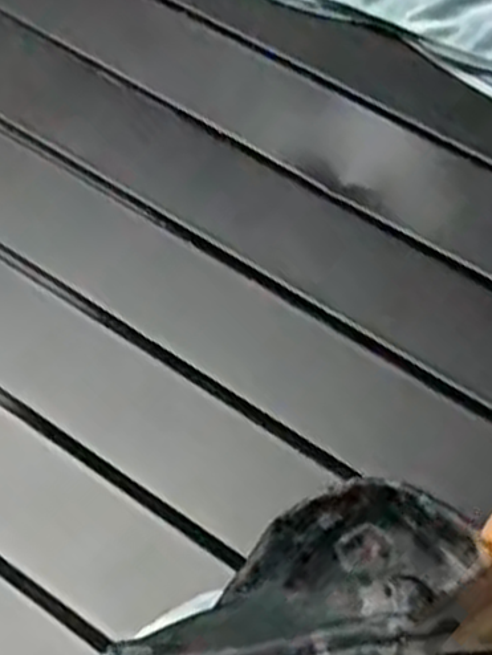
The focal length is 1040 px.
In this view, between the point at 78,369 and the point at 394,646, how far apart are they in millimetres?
267

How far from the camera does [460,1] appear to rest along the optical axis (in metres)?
0.54

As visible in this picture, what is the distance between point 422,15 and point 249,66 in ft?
0.32

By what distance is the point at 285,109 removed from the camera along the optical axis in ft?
1.80

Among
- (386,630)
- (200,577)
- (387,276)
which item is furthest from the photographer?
(387,276)

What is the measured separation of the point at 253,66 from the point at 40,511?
265 mm

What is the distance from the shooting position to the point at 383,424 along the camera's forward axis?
18.60 inches

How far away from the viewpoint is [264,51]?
56.7 cm

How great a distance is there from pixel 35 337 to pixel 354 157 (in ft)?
0.60

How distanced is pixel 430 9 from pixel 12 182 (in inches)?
9.29

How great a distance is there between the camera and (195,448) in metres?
0.47

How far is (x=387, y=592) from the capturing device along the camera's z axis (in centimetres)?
26.6

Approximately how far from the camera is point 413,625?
0.26m

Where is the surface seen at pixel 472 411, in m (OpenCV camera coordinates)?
(0.103, 0.038, 0.466)

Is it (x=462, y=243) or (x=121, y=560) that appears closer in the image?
(x=121, y=560)

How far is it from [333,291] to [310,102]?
11.4 centimetres

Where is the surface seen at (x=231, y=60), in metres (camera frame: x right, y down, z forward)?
(-0.008, -0.149, 0.572)

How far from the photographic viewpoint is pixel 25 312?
0.51 m

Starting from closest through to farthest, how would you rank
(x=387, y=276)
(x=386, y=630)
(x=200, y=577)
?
1. (x=386, y=630)
2. (x=200, y=577)
3. (x=387, y=276)

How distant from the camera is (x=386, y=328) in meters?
0.49

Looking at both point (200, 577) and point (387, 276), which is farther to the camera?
point (387, 276)

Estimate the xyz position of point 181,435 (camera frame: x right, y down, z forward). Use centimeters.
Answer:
(-2.9, 4.9, 47.8)

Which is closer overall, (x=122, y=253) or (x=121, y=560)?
(x=121, y=560)
